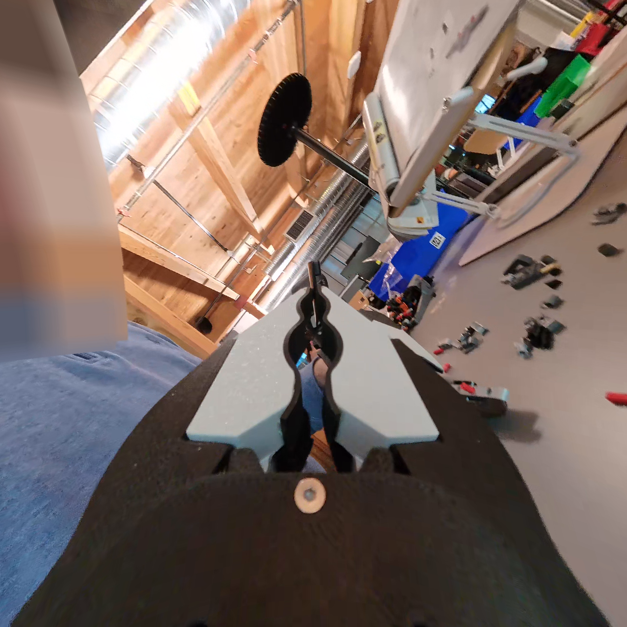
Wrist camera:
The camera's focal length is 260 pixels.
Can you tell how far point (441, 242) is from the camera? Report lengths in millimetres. Somewhere near 714 mm.
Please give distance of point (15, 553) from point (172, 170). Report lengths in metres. Roughly 3.440 m in a straight line.
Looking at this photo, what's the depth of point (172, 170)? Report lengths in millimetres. Maybe 2825 mm.
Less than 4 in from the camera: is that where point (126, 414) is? no
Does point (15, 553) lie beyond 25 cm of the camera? no
